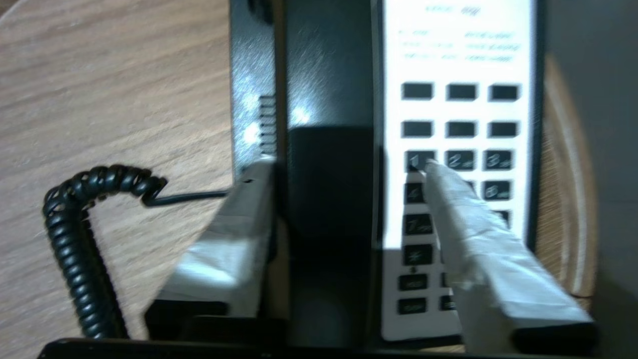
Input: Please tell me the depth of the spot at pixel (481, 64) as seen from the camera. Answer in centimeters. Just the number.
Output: 14.8
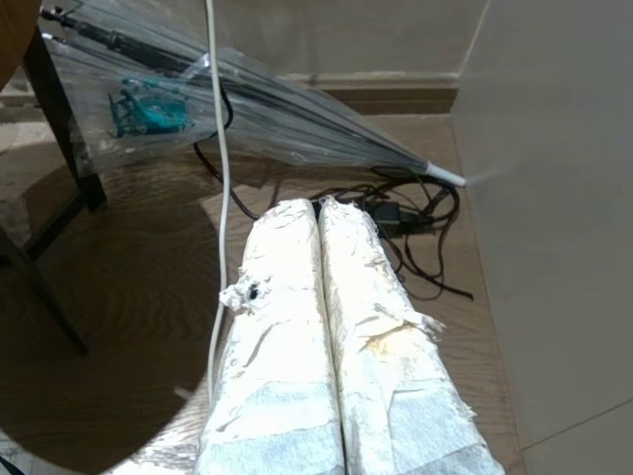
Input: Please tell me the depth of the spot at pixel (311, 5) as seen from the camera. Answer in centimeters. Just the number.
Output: 73.8
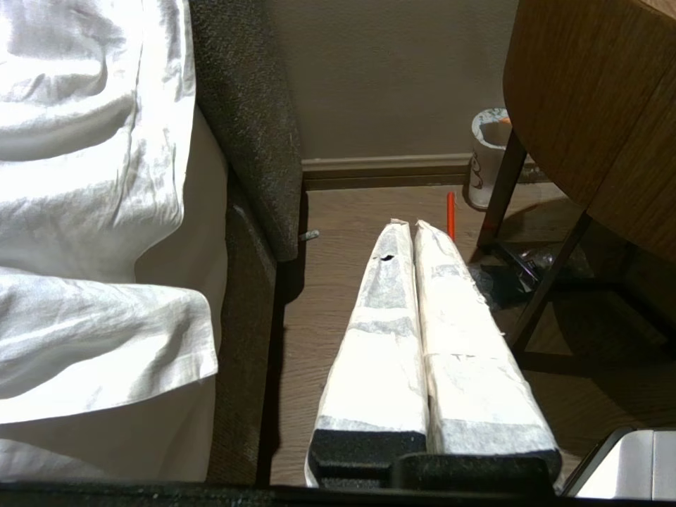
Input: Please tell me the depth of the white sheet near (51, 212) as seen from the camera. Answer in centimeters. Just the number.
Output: 23.4
